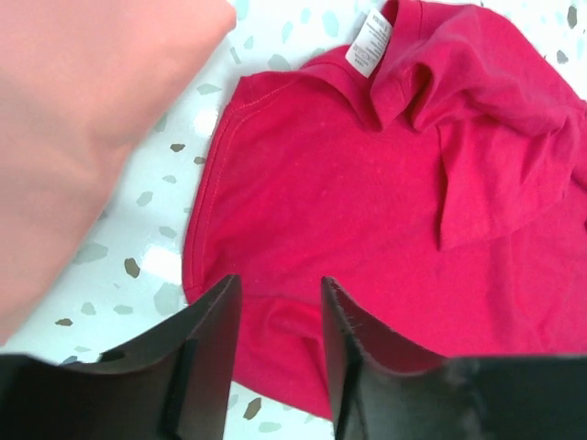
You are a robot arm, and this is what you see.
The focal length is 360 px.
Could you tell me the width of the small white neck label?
Around 2.3 centimetres
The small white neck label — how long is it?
Around 4.4 centimetres
